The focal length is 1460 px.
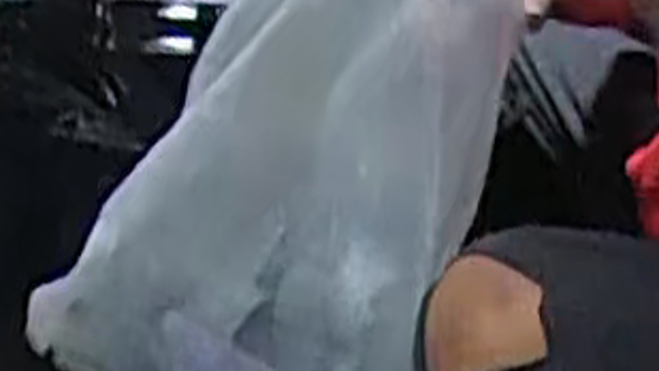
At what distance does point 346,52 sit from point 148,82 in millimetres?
419

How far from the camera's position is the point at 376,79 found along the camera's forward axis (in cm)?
78.2

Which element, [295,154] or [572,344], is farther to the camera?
[295,154]

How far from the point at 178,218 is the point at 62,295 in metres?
0.074

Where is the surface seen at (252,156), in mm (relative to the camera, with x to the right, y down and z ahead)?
(-42, -16, 802)

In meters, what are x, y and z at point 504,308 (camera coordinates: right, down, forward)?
(0.085, 0.060, 0.710)

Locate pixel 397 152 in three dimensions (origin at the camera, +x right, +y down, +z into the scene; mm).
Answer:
(37, -18, 785)

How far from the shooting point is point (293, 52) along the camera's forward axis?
791 mm

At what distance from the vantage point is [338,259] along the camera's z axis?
797mm

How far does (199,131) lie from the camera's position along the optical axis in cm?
81.0

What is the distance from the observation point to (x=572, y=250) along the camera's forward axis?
74.0cm

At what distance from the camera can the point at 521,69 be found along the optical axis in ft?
3.741

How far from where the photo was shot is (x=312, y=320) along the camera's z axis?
0.795 metres

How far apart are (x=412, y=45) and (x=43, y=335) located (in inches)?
10.15

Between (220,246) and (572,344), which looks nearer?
(572,344)

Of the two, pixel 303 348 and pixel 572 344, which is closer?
pixel 572 344

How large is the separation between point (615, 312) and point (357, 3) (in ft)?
0.691

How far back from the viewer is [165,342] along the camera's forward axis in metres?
0.797

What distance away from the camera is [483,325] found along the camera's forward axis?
2.312ft

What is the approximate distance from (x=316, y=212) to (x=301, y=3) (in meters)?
0.113

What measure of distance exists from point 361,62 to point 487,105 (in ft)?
0.235
